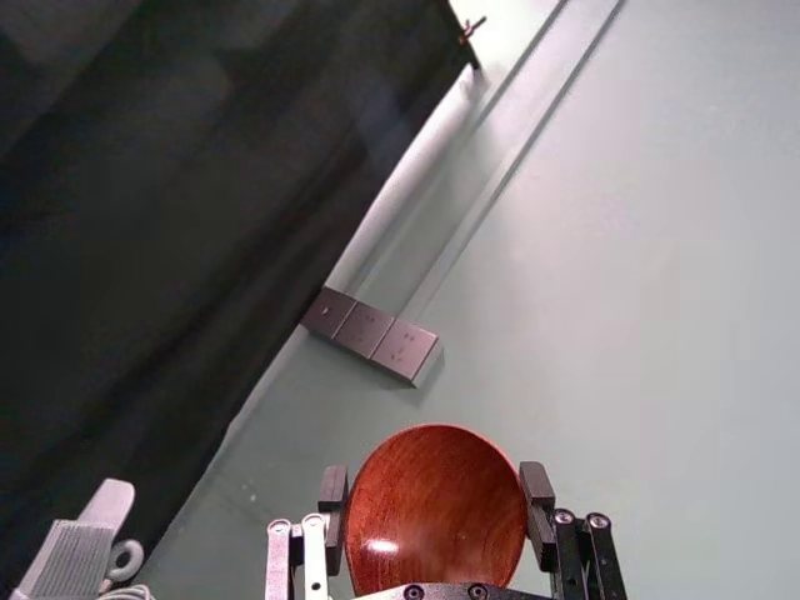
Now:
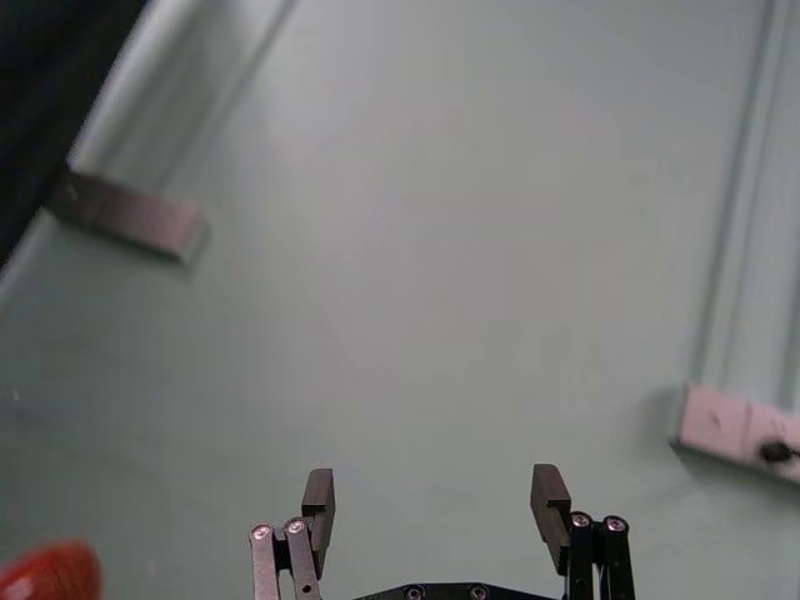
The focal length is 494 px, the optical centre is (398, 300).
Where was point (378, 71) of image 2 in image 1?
[633, 200]
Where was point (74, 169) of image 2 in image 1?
[329, 287]
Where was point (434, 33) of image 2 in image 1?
[702, 158]
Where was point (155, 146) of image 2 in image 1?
[399, 269]
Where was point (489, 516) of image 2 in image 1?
out of view
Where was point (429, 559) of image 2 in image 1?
out of view
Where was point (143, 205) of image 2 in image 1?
[384, 327]
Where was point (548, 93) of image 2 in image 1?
out of view
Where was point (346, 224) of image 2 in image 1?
[592, 367]
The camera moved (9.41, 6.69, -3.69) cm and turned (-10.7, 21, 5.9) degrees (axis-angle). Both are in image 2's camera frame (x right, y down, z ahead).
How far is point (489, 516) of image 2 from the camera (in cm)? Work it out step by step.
In image 1: out of view, so can't triangulate
Depth ≈ 68.8 cm
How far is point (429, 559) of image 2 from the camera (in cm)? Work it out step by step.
In image 1: out of view, so can't triangulate
Depth ≈ 67.3 cm
